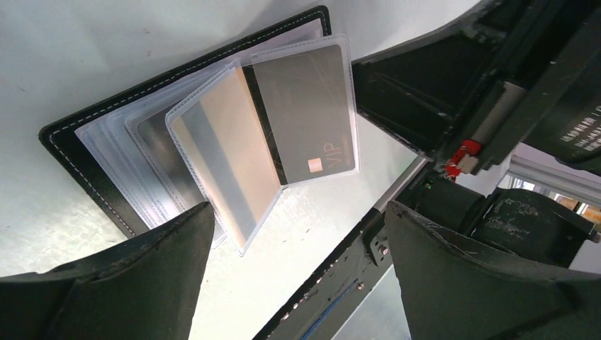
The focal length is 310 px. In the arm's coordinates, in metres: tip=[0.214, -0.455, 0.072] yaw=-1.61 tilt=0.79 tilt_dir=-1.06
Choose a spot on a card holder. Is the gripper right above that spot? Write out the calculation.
Card holder: at (59, 138)
Where the gripper would land: (256, 179)
Gap right in the picture ~ -0.080 m
Gap up in the picture ~ 0.041 m
Picture right, in the arm's axes = (cos(yaw), sin(yaw)) = (cos(-1.61), sin(-1.61)) = (-0.039, -0.999)
Picture up, in the arm's axes = (-sin(yaw), cos(yaw)) = (0.999, -0.039)
Move = gap right * picture right + gap up * picture up = -0.080 * (-0.039, -0.999) + 0.041 * (0.999, -0.039) = (0.044, 0.078) m
New position = tip + move = (0.214, -0.455) + (0.044, 0.078) = (0.258, -0.377) m
Distance to move = sqrt(0.044**2 + 0.078**2) = 0.090 m
Lined up (within 0.02 m)? 0.090 >= 0.02, so no
